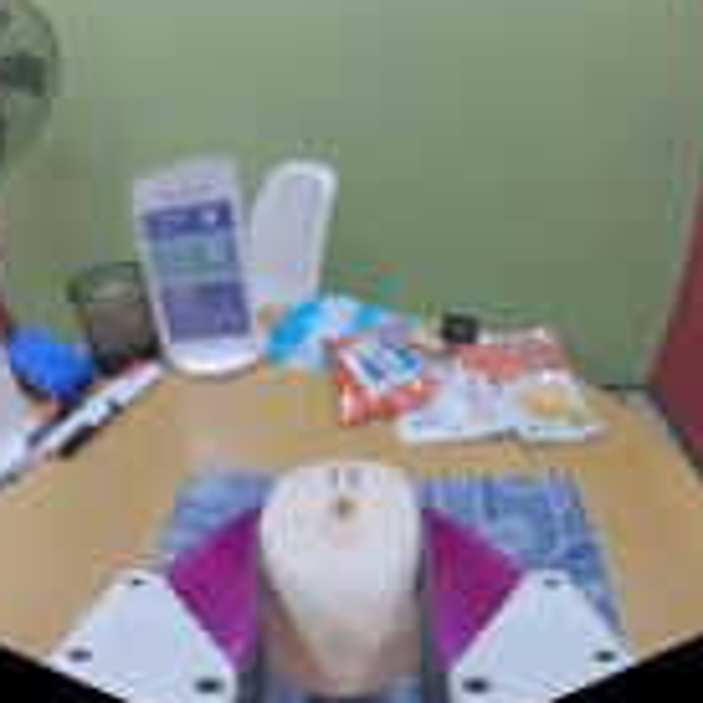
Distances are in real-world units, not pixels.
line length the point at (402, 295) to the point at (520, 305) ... 38.0 cm
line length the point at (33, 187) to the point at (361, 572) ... 145.1 cm
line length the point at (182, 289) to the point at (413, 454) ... 25.7 cm
